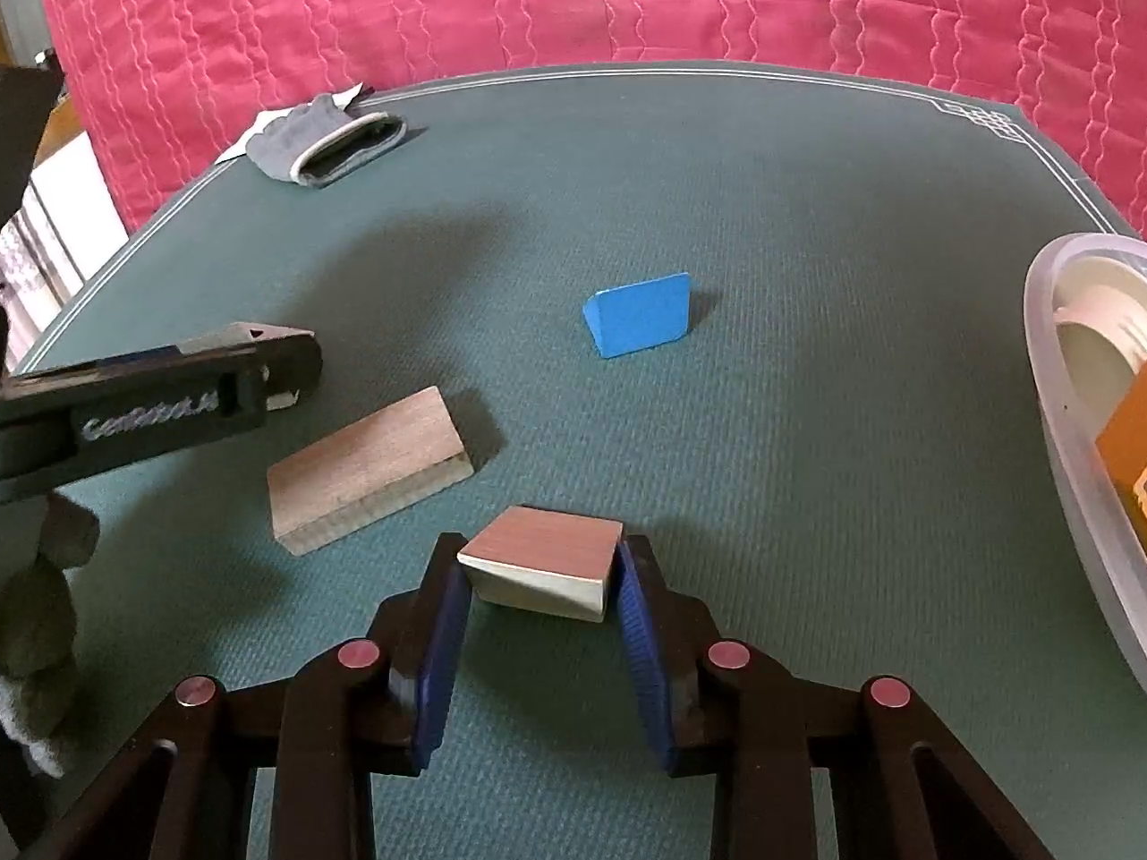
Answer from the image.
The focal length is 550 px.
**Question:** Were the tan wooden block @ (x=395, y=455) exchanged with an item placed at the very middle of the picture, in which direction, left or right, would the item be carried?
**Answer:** left

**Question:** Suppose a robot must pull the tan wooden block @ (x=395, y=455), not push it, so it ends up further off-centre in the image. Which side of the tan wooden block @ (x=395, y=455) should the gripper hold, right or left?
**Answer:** left

